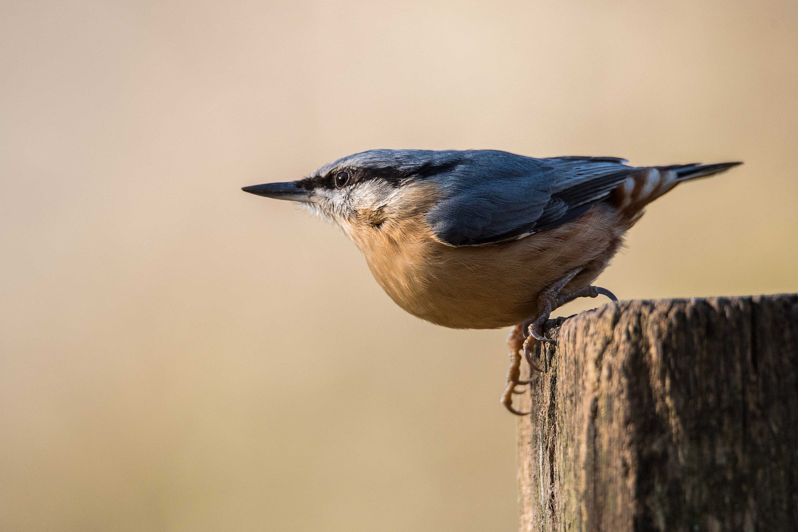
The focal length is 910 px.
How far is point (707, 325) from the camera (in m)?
0.152
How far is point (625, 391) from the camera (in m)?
0.155
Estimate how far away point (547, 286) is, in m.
0.244
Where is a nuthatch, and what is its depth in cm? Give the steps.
Location: (483, 229)
Edge pixels: (247, 190), (730, 166)
Size in pixels = sqrt((730 - 247)^2 + (190 - 166)^2) = 484 px
Real size ≈ 13.7 cm
Distance from the camera = focal length * real size / size in pixels = 910 * 13.7 / 484 = 25.8 cm
